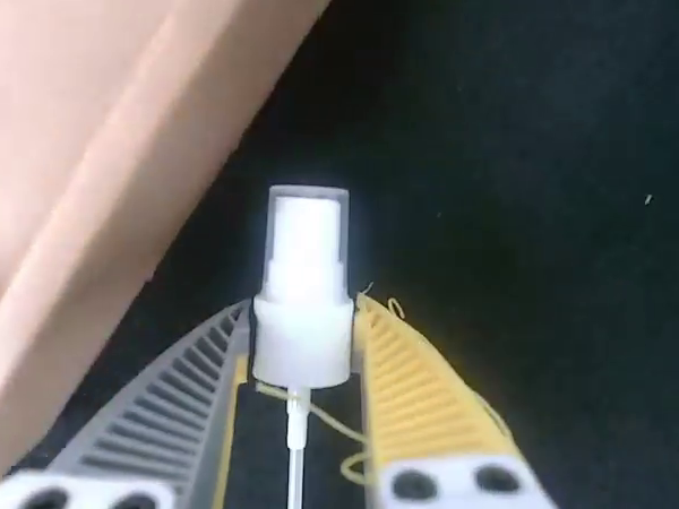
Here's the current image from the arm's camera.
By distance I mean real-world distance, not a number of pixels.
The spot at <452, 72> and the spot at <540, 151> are 27 millimeters apart.
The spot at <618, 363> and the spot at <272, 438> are 89 millimeters apart.
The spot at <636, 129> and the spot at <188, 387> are 111 millimeters apart.
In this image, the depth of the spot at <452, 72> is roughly 119 millimeters.
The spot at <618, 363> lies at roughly 128 millimeters from the camera.
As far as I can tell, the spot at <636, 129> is 119 millimeters from the camera.
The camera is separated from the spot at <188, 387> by 97 millimeters.
